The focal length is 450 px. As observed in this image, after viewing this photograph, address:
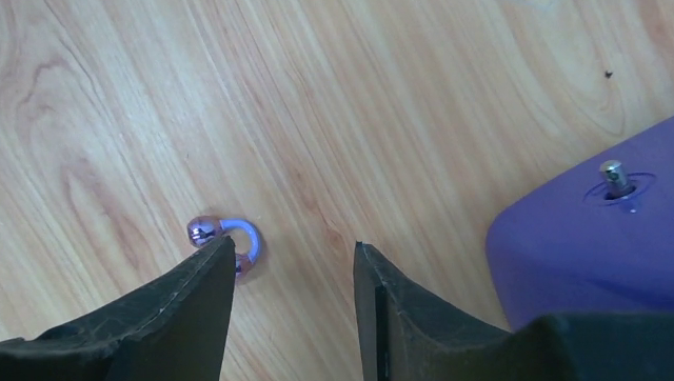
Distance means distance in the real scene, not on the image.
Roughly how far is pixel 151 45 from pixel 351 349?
0.14 meters

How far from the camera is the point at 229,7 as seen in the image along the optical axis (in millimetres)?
172

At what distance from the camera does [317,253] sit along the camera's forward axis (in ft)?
0.58

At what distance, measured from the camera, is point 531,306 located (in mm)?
154

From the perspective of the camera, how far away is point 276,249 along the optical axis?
178 mm

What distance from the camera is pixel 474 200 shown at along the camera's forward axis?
178 millimetres

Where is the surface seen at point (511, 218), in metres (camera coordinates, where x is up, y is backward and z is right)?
(-0.010, -0.168, 0.063)

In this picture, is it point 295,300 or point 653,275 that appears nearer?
point 653,275

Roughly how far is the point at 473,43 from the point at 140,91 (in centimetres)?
13.0

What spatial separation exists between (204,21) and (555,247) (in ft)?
0.48

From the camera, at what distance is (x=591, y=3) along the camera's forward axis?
17.3cm

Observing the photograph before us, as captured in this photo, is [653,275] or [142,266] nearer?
[653,275]

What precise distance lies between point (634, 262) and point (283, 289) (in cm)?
11.7

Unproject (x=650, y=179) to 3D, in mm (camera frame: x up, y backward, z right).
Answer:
(3, -138, 92)

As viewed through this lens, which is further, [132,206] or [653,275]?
[132,206]

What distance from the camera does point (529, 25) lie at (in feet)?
0.57

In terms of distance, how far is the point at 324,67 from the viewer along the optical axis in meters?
0.17

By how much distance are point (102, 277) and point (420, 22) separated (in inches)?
6.35

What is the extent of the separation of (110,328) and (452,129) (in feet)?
0.46

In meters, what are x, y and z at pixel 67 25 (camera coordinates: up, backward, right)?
(0.065, -0.172, -0.106)

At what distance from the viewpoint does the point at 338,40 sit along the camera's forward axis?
0.17 metres
